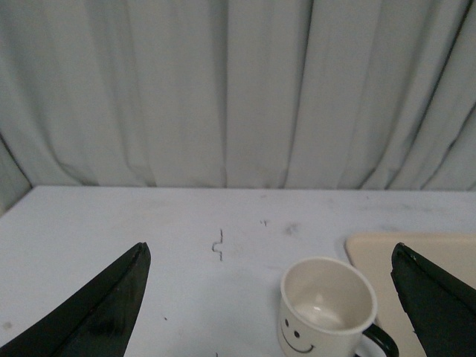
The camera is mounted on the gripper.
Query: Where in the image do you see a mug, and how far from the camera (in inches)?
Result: column 325, row 313, 14.7 inches
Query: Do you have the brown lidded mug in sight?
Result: No.
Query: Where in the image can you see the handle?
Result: column 379, row 341
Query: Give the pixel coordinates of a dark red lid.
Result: No dark red lid visible.
